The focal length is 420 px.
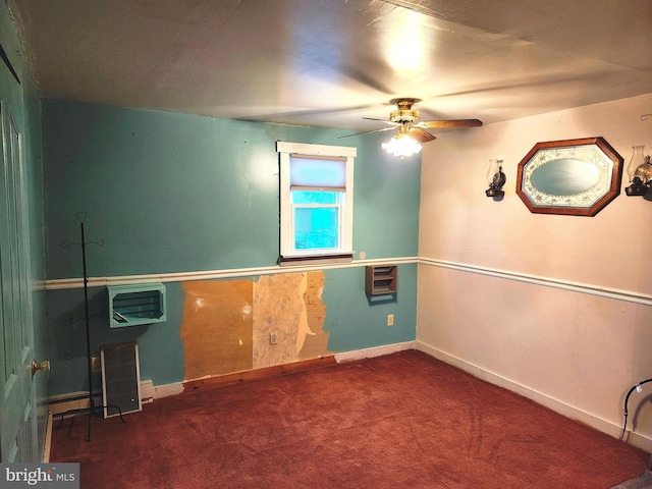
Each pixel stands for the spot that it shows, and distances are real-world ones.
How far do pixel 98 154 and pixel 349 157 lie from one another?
7.45ft

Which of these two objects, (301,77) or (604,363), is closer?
(301,77)

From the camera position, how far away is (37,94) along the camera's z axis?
9.19 ft

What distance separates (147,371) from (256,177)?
1904mm

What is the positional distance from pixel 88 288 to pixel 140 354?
683mm

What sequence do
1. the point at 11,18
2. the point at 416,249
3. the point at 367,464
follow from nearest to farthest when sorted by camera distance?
the point at 11,18
the point at 367,464
the point at 416,249

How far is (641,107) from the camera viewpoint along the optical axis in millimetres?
2803

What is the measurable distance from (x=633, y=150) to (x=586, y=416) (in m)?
1.99

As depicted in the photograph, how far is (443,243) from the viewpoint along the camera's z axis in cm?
444

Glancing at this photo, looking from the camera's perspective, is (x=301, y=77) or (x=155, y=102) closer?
(x=301, y=77)

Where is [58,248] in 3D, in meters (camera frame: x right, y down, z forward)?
(-1.99, 0.03, 3.11)

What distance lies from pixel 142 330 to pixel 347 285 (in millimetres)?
2003

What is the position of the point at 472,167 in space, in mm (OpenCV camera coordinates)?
(1422, -748, 4066)

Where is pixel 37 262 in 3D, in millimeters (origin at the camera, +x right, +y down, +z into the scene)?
(-1696, 105, 2455)

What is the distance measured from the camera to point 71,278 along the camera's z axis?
3.16 metres

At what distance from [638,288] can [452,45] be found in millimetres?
2195

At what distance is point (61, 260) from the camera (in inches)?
123

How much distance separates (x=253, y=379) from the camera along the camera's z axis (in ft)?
12.9

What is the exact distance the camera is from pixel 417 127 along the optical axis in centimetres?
301

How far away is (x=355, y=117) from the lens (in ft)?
11.7

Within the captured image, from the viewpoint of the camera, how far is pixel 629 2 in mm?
1512

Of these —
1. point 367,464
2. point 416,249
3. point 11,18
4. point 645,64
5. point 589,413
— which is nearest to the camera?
point 11,18

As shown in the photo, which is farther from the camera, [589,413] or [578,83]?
[589,413]
